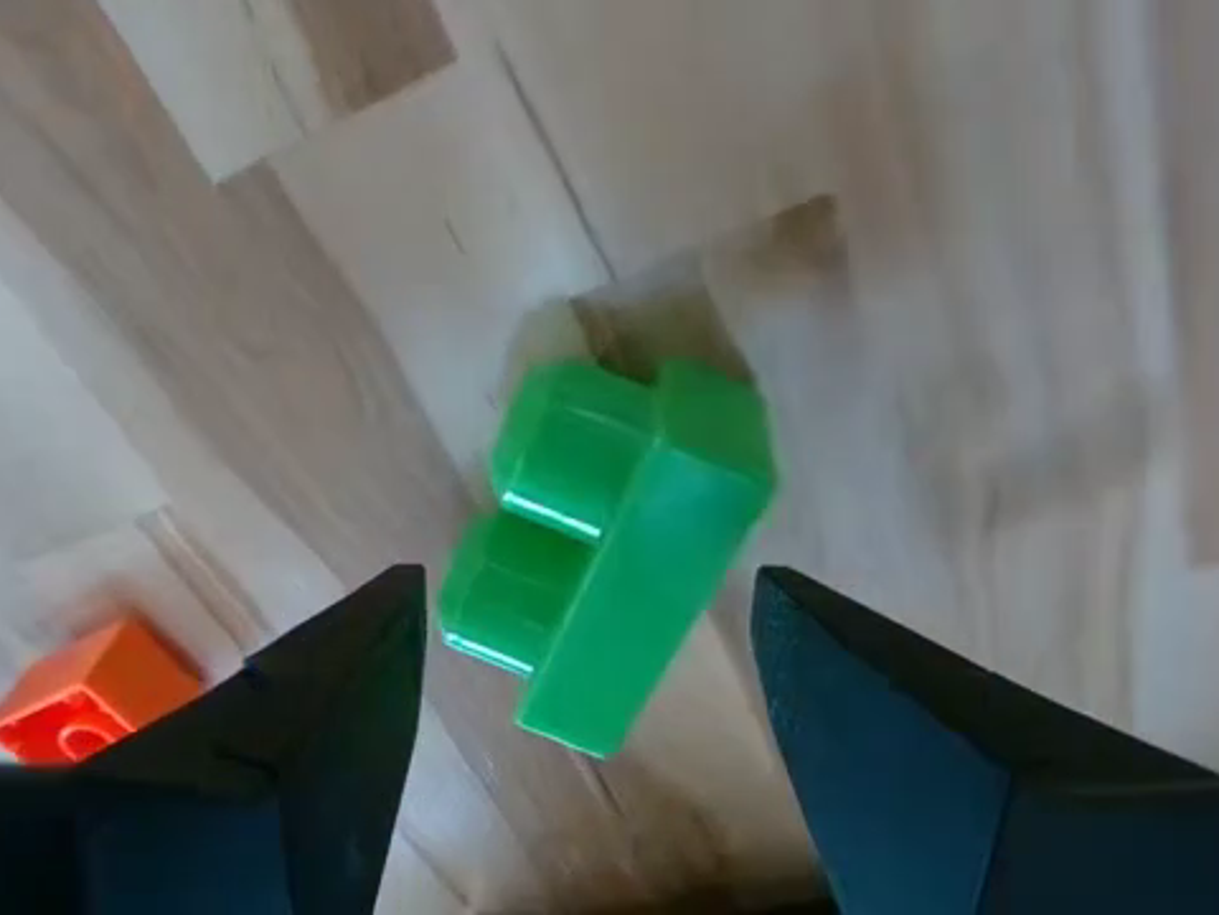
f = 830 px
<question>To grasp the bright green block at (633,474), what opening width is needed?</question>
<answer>Looks like 37 millimetres.</answer>
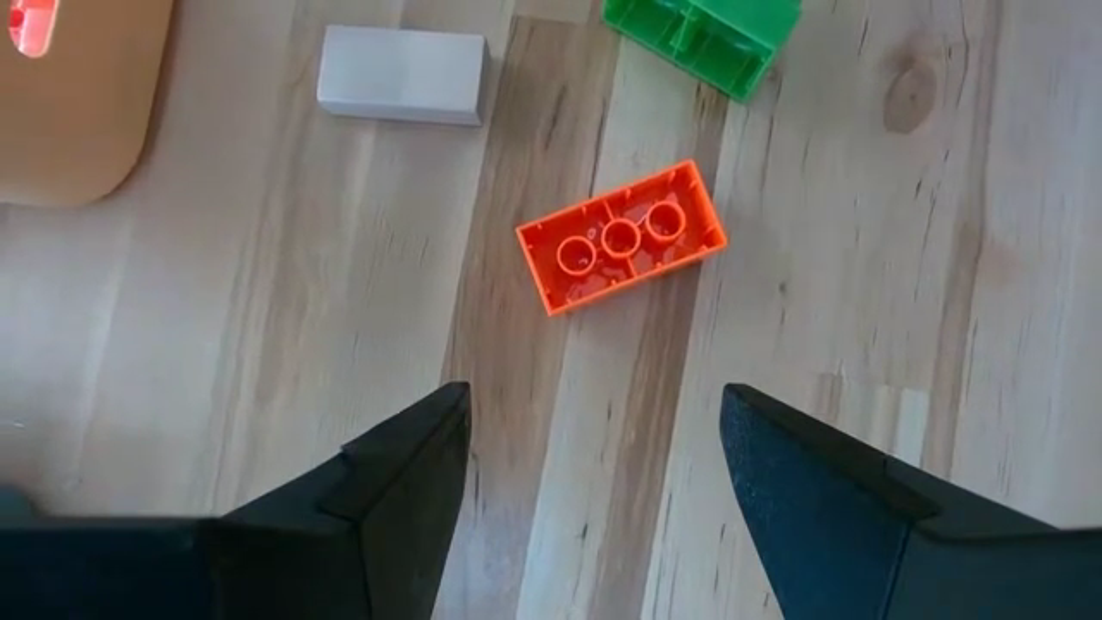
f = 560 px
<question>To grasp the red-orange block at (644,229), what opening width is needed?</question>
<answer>Looks like 31 millimetres.</answer>
